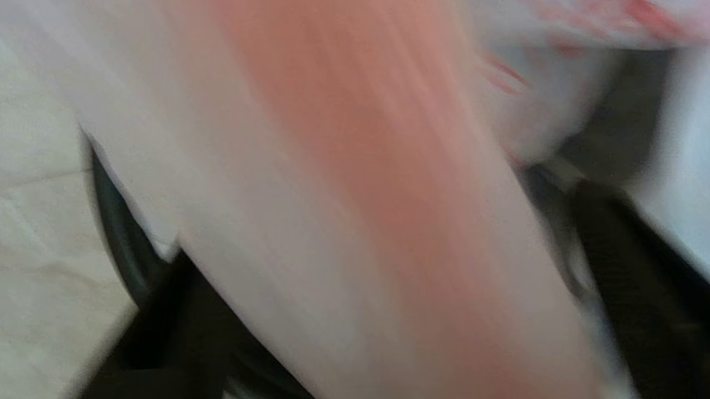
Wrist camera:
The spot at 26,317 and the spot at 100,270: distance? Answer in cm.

~9 cm

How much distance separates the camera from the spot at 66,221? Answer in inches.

~18 in

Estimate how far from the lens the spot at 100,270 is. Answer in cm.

~48 cm

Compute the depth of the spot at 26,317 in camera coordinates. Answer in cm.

~49 cm

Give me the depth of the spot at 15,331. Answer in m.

~0.49 m

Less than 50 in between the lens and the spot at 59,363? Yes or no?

Yes

